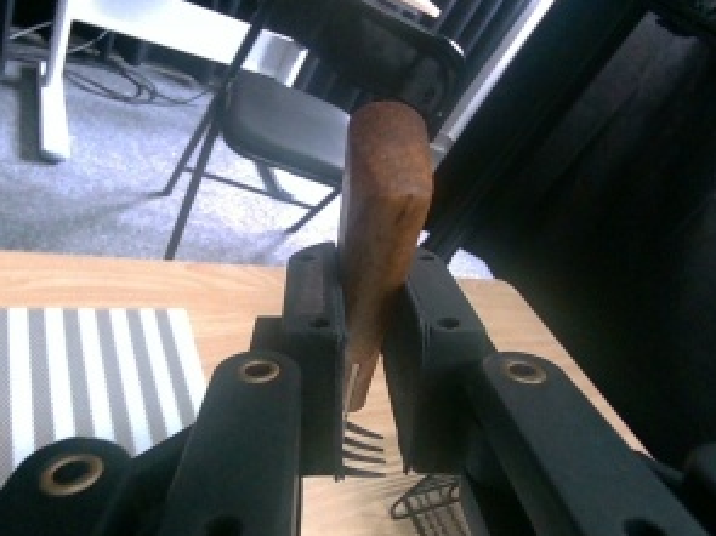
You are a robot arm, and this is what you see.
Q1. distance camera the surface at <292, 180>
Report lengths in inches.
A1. 74.0 in.

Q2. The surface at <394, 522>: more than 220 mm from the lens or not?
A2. Yes.

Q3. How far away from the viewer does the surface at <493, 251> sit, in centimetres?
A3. 180.7 cm.

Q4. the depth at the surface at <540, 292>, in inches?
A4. 64.7 in.

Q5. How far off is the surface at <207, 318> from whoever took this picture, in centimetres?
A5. 42.8 cm.

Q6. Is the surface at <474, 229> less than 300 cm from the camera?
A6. Yes.

